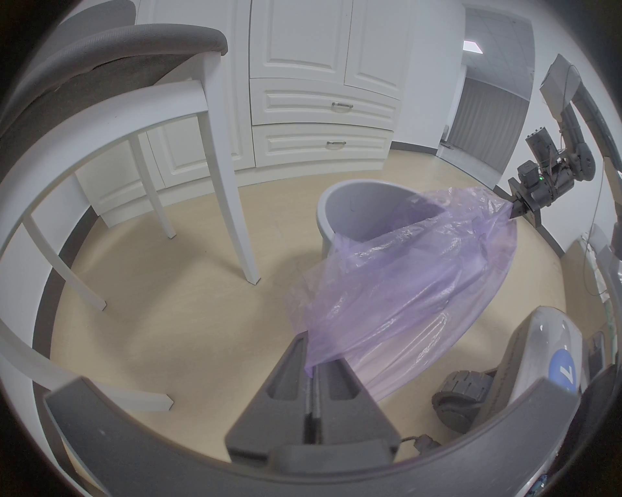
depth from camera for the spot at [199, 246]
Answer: Around 452 mm.
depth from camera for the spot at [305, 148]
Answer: Around 704 mm.
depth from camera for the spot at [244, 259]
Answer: Around 313 mm.
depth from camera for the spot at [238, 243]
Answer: Around 282 mm.
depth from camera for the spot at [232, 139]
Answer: Around 550 mm.
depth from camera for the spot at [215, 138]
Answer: Around 158 mm.
